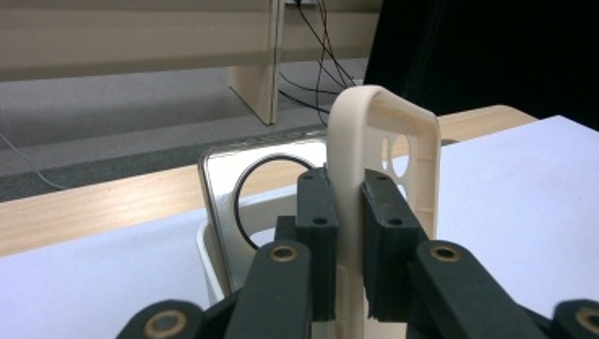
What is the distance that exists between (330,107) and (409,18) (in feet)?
2.46

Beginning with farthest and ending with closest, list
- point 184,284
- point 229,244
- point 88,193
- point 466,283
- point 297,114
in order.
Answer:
1. point 297,114
2. point 88,193
3. point 184,284
4. point 229,244
5. point 466,283

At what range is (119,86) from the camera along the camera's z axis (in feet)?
6.74

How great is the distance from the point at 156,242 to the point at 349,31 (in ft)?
5.35

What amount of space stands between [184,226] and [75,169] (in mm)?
1366

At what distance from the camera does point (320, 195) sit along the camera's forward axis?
9.3cm

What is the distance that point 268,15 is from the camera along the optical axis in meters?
1.51

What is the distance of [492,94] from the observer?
4.024 feet

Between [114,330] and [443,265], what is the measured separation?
0.23 m

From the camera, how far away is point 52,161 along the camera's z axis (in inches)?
56.89

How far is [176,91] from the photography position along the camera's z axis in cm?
206.1

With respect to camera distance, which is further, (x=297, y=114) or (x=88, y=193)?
(x=297, y=114)

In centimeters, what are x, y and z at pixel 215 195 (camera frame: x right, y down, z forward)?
(-3.8, 1.2, 16.2)

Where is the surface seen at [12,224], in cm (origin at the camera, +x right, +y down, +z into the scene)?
(-24.8, 4.8, 31.2)

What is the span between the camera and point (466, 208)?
13.80 inches

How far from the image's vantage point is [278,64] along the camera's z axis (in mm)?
1644

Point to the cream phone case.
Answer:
[392,153]

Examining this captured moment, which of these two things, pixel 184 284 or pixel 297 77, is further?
pixel 297 77
